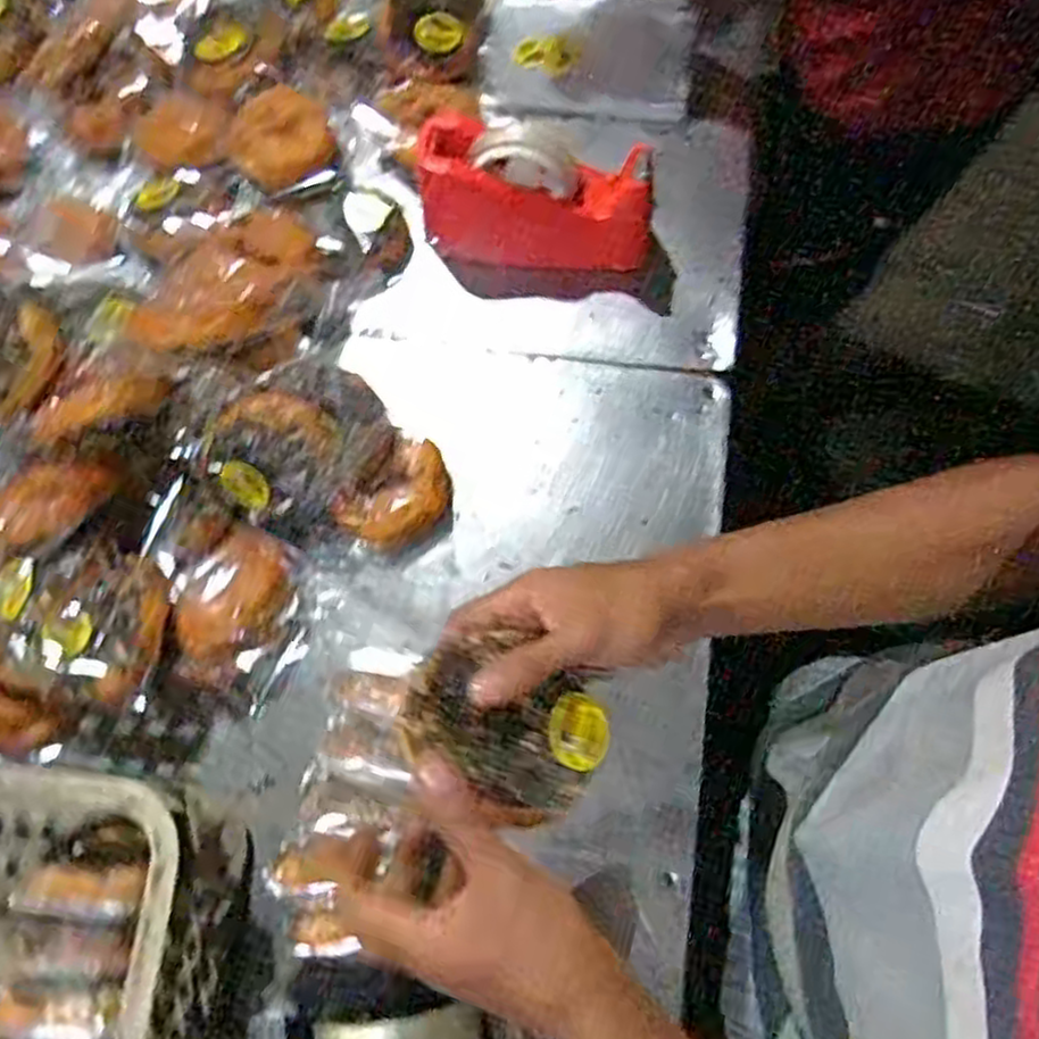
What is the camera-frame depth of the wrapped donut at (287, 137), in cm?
75.3
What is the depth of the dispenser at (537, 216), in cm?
72.5
